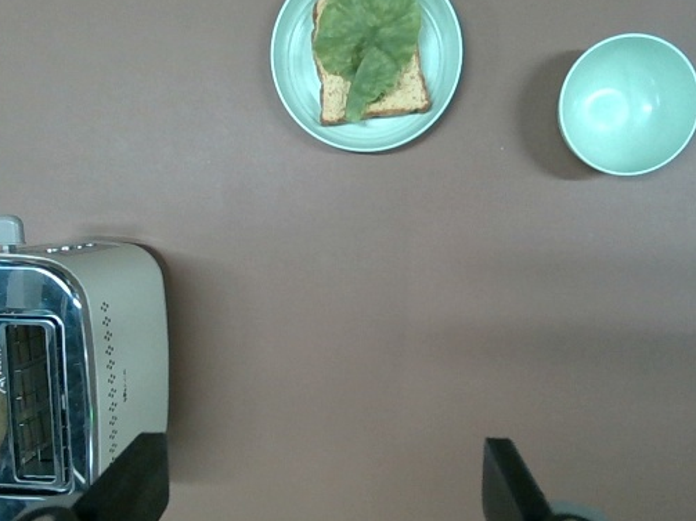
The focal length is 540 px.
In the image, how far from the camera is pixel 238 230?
24.12 inches

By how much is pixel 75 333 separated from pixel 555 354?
19.27 inches

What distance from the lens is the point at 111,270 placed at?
0.514m

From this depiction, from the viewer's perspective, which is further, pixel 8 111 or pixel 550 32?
pixel 8 111

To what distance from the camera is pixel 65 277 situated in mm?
452

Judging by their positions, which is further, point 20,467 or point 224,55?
point 224,55

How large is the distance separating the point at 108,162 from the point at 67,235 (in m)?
0.100

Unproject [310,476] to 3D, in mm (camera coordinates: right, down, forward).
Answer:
(-45, 259, 640)

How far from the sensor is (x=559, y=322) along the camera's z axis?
23.52 inches

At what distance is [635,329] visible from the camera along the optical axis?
0.592 meters

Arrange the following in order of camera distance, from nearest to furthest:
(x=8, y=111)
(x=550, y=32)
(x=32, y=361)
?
(x=32, y=361), (x=550, y=32), (x=8, y=111)

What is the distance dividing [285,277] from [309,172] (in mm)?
122

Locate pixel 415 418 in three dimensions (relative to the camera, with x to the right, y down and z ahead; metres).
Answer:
(0.079, 0.184, 0.622)

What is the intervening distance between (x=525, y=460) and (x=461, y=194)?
1.049 ft

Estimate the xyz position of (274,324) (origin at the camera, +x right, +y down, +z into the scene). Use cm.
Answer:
(-8.5, 7.4, 62.2)

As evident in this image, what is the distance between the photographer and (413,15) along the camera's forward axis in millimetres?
544

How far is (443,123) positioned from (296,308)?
10.39 inches

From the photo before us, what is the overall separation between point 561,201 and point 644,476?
1.104 feet

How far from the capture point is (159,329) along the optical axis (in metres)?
0.592

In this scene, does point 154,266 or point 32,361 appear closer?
point 32,361

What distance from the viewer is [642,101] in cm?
54.9

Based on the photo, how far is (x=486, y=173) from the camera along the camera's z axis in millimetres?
585

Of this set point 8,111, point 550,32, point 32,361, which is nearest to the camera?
point 32,361
